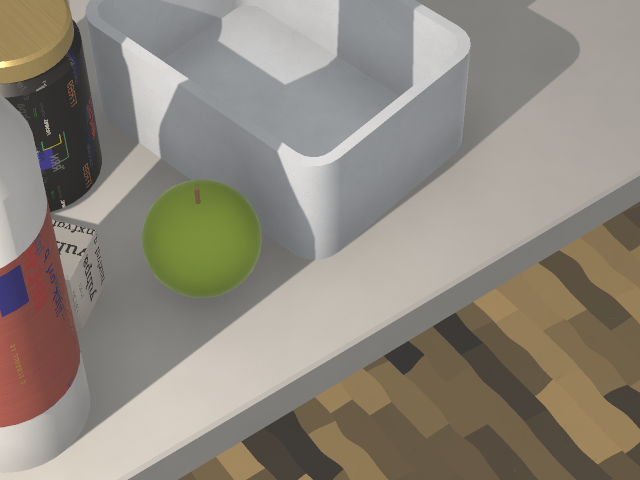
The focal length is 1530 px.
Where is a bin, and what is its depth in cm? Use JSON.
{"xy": [291, 95], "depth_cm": 90.5}
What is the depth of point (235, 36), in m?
0.938
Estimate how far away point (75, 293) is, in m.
0.777
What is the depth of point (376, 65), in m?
0.902
